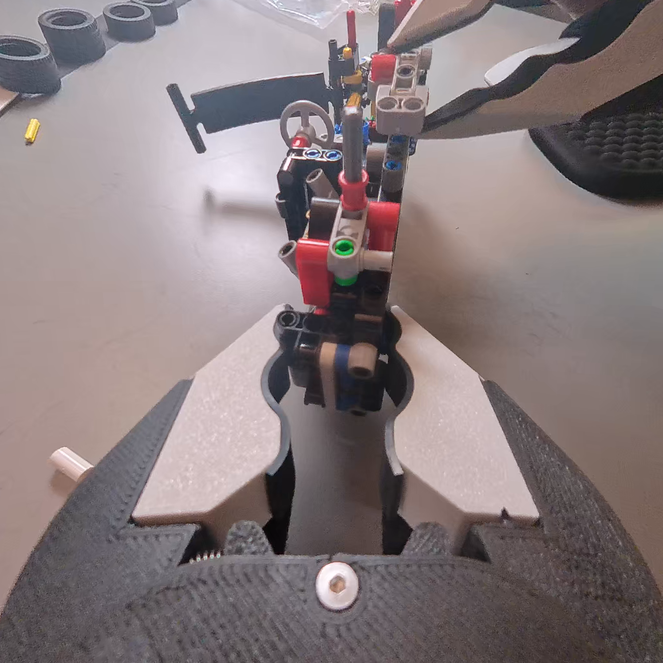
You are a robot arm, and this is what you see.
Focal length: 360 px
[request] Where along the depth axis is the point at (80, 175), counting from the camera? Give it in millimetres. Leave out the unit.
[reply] 250
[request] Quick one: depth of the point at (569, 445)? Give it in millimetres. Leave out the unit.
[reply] 182
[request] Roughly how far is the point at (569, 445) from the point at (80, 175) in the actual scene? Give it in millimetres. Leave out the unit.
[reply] 345
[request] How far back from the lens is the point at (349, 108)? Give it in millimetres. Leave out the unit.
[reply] 80
